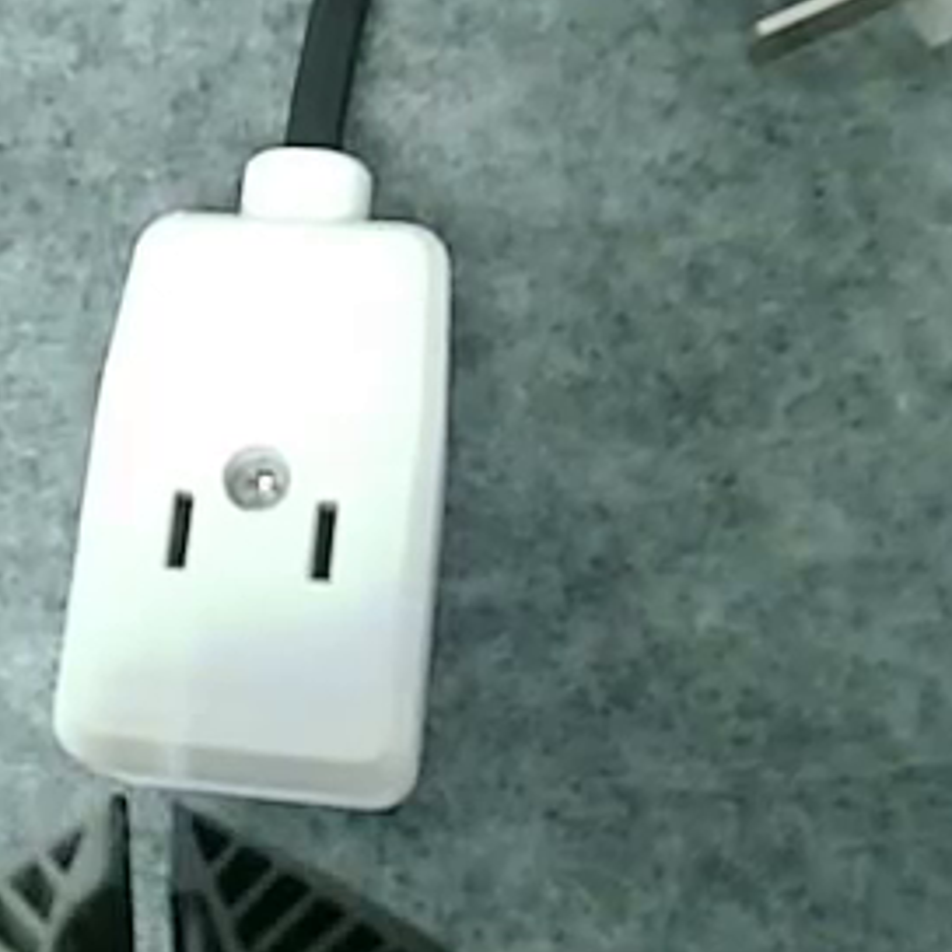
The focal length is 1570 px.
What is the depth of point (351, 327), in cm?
13.2
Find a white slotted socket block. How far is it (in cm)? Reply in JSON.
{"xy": [250, 558], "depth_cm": 12.9}
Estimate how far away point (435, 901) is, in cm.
14.7
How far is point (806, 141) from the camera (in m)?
0.147
